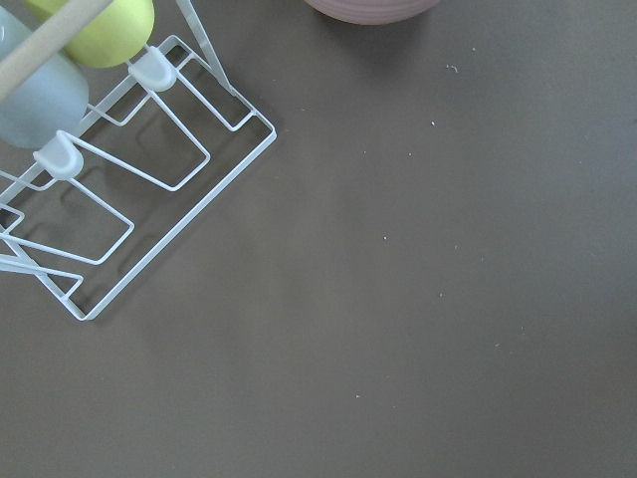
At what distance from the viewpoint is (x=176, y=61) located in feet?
1.365

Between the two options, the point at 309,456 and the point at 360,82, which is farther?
the point at 360,82

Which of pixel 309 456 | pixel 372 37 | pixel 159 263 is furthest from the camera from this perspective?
pixel 372 37

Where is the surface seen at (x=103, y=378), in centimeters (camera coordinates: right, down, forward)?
(-17.7, 11.2, 37.9)

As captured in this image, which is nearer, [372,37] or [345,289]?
[345,289]

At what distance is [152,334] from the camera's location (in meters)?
0.384

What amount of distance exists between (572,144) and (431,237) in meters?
0.148

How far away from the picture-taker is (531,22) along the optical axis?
0.416 m

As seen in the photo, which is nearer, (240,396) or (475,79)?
(240,396)

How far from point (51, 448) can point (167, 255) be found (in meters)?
0.180

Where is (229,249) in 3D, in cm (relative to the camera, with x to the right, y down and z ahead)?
(-7.6, 0.7, 39.3)

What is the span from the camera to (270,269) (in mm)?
389

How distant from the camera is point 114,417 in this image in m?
0.375

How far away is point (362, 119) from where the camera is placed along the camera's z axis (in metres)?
0.406

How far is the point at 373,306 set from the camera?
38.4cm

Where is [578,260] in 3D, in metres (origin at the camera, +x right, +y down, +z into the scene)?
(0.217, 0.016, 0.386)

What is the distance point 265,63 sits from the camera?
0.416 meters

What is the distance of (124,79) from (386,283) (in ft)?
0.962

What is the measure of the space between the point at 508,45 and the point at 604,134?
4.53 inches

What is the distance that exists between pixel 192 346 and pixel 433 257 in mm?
213

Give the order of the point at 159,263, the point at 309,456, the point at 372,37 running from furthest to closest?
the point at 372,37 → the point at 159,263 → the point at 309,456

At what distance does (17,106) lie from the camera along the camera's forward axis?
11.32 inches

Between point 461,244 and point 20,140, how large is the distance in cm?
34.0
